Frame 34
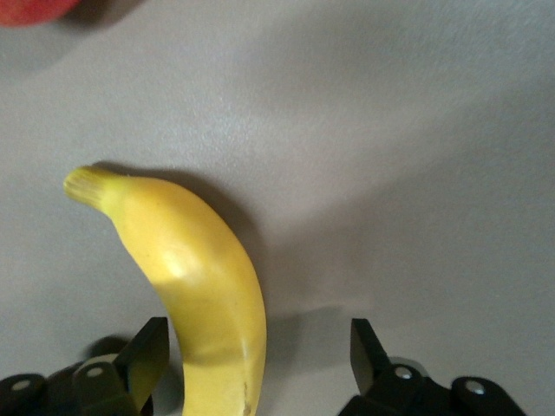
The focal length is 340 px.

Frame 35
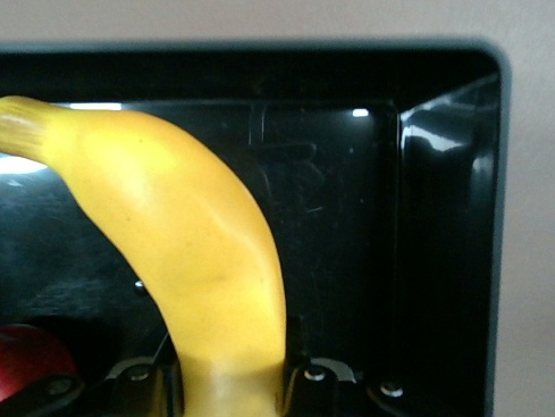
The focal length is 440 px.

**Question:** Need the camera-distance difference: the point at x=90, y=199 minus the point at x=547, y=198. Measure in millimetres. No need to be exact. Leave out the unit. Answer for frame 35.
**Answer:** -130

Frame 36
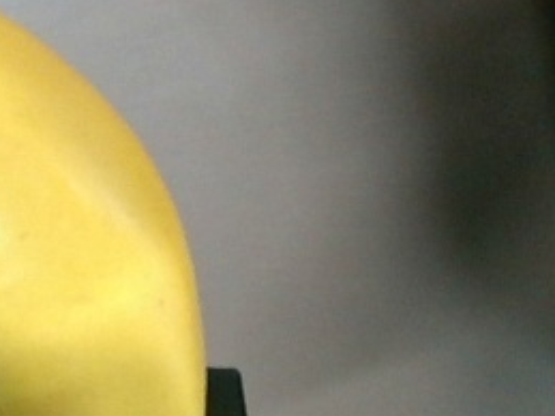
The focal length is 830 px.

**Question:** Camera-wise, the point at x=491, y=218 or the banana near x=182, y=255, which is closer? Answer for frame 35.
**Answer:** banana near x=182, y=255

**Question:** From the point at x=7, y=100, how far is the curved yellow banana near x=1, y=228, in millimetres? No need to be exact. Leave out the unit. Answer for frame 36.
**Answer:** 18

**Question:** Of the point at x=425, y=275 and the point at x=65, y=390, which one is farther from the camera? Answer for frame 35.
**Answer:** point at x=425, y=275

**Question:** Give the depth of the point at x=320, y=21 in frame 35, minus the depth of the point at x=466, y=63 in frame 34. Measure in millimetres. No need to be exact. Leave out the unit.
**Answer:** 114

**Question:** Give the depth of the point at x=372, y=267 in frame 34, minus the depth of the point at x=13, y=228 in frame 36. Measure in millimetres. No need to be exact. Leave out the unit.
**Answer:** 41

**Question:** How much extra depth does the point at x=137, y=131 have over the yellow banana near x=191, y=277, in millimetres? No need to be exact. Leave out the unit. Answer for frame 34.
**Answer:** 20

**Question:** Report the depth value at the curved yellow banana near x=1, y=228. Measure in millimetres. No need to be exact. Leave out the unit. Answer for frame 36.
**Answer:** 114

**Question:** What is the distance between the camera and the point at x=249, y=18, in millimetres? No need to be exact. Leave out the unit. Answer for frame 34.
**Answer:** 129

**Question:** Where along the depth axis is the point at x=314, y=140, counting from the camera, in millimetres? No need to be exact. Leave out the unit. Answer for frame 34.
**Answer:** 140

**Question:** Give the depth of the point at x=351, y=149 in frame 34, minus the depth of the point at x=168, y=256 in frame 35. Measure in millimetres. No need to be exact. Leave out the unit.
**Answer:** 21

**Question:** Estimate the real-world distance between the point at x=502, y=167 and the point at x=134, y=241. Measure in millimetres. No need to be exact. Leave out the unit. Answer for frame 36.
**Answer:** 233

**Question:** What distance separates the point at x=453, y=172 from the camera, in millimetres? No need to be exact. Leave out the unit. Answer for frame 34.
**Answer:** 138

